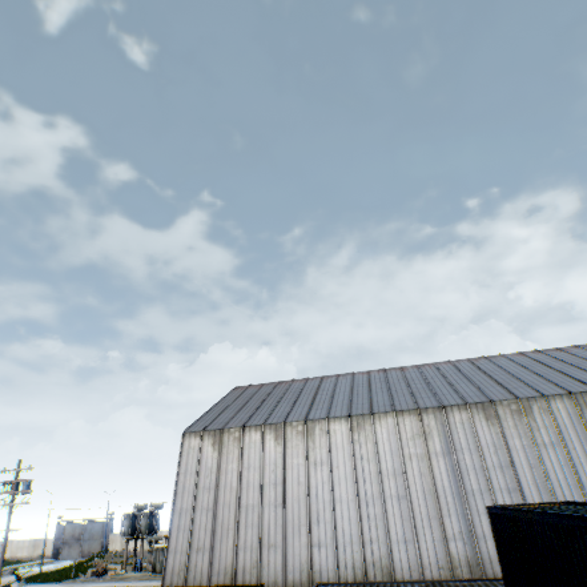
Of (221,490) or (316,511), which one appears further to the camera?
(221,490)

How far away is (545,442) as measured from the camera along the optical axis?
23.8 m

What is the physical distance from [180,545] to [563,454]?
73.6 ft

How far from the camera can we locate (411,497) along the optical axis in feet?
76.9

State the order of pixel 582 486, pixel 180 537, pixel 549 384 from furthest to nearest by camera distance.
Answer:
1. pixel 549 384
2. pixel 180 537
3. pixel 582 486

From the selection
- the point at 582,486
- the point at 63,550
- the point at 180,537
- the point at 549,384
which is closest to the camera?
the point at 582,486

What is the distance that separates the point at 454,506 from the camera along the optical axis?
2272 cm

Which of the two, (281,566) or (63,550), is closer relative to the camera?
(281,566)

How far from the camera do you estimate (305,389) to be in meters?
36.2

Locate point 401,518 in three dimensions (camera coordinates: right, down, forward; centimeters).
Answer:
(588, 1252, 2288)

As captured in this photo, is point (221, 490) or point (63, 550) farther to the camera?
point (63, 550)

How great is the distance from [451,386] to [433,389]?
1450 millimetres

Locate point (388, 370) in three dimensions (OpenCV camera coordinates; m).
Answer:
(8.49, 7.28, 38.47)

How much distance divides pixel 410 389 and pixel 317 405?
6.96m

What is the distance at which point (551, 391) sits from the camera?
2583 cm

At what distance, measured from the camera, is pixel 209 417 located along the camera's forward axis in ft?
105

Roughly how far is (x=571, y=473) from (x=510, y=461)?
2.92 meters

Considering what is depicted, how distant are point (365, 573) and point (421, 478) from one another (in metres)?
5.86

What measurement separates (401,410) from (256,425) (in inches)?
376

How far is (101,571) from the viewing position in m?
48.1

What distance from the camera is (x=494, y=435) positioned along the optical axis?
80.6ft

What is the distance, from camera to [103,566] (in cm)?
4917

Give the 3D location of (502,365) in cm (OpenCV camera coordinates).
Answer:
(1655, 598, 3402)
